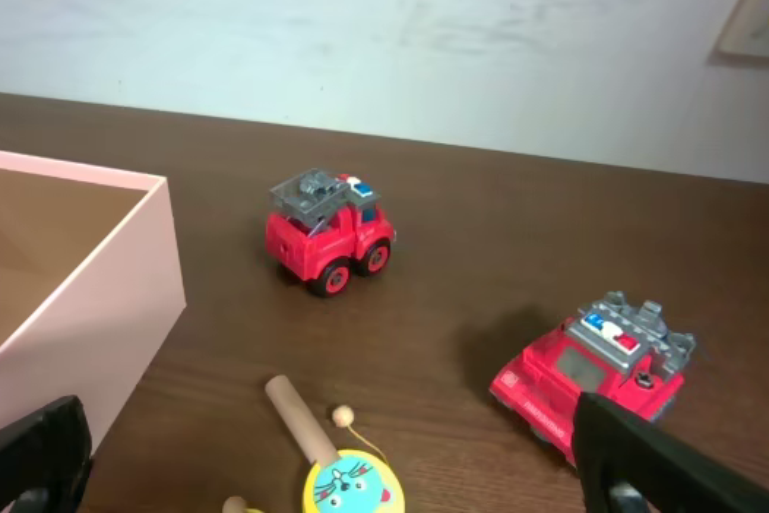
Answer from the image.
offset from gripper axis to the wooden pellet drum at (331, 462)	Right 1 cm and down 13 cm
tool tip to the wooden pellet drum at (331, 462) along axis	10 cm
